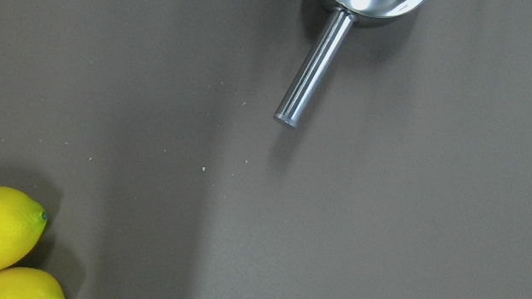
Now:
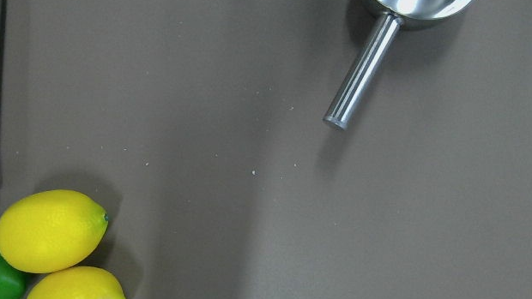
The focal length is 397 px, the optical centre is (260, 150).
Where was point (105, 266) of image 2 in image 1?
[45, 266]
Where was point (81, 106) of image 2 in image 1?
[17, 96]
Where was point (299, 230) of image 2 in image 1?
[249, 227]
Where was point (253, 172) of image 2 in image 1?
[203, 168]
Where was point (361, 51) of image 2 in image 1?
[313, 47]
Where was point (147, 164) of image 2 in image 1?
[90, 158]
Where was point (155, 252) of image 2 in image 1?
[99, 251]
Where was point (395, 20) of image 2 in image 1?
[348, 17]
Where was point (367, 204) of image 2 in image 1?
[318, 201]
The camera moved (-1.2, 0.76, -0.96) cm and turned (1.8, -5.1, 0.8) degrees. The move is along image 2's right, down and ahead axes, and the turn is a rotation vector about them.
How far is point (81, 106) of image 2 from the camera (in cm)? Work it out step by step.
Match in image 1: (17, 96)
Lens distortion: small
Without the rotation = (17, 96) rotated by (-1.8, 5.1, -0.8) degrees = (63, 114)
Shift in x = 63 − 81 = -18 px
Pixels from centre = 63 − 260 = -197 px
Depth = (focal length × move right − pixels from centre × move ahead) ÷ shift = (397 × (-1.2) − (-197) × (-0.96)) ÷ (-18) = (-476.4 − 189.12) ÷ (-18) = -665.52 ÷ (-18) = 37.0 cm
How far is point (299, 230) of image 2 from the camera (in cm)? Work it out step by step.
Match in image 1: (249, 227)
Lens distortion: small
Without the rotation = (249, 227) rotated by (-1.8, 5.1, -0.8) degrees = (286, 240)
Shift in x = 286 − 299 = -13 px
Pixels from centre = 286 − 260 = 26 px
Depth = (focal length × move right − pixels from centre × move ahead) ÷ shift = (397 × (-1.2) − 26 × (-0.96)) ÷ (-13) = (-476.4 − (-24.96)) ÷ (-13) = -451.44 ÷ (-13) = 34.7 cm
